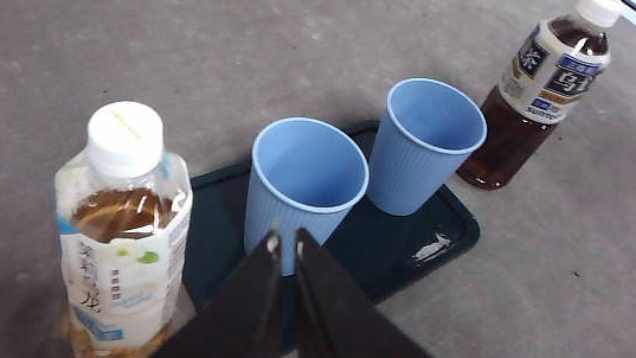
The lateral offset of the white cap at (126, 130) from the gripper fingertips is 70 millimeters left.
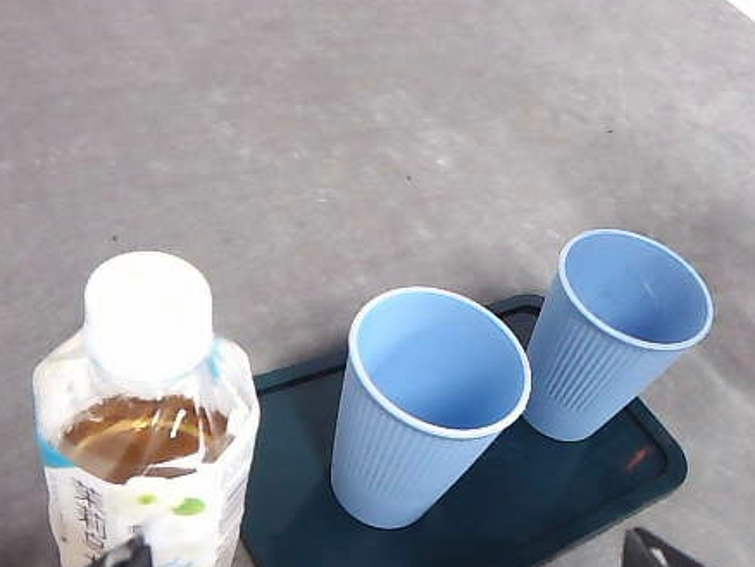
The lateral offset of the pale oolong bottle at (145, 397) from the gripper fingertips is 66 millimeters left.
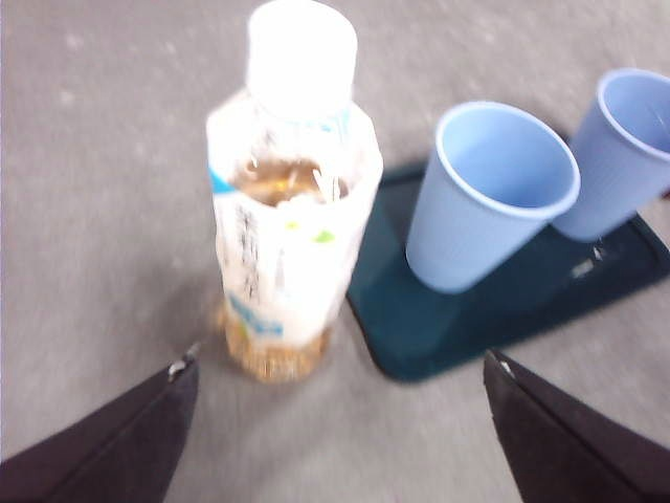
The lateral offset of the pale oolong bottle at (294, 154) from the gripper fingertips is 16 millimeters left.
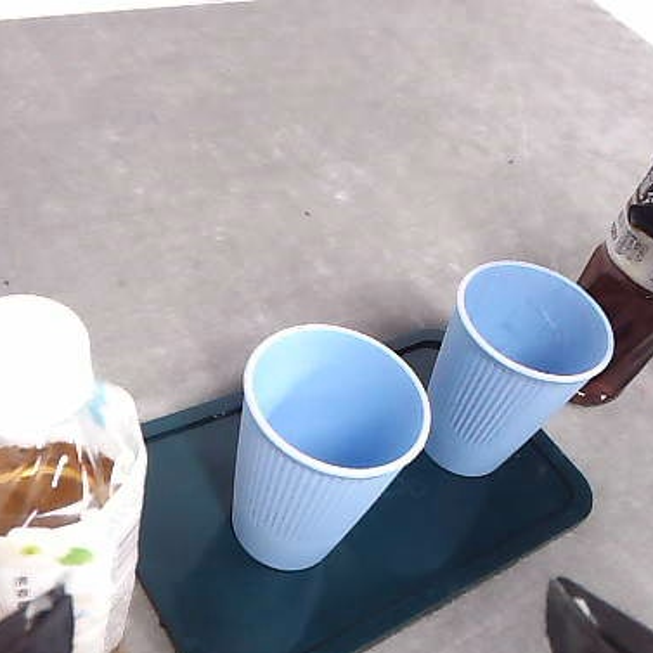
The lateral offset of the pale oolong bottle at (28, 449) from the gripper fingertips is 75 millimeters left.
